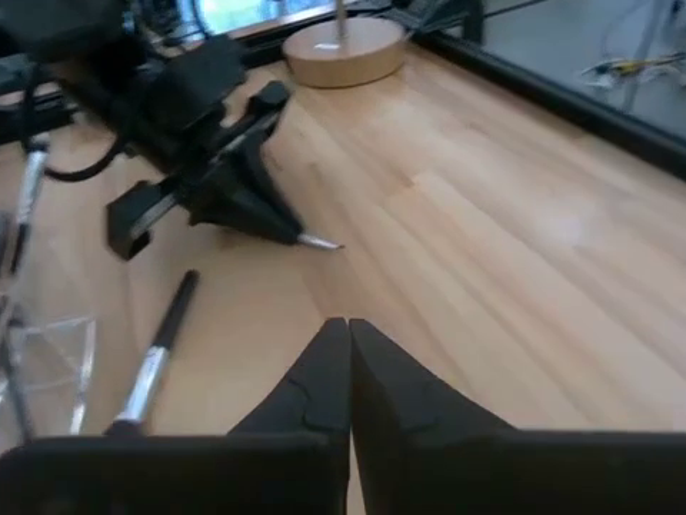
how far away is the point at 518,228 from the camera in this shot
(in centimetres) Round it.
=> Approximately 33 cm.
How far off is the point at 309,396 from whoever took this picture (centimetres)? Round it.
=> Approximately 7 cm.
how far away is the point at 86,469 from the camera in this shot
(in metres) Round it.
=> Approximately 0.03 m.
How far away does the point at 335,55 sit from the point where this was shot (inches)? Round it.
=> Approximately 20 in.
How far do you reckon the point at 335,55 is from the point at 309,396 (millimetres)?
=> Approximately 507 mm.
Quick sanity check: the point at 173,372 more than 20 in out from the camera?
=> No.
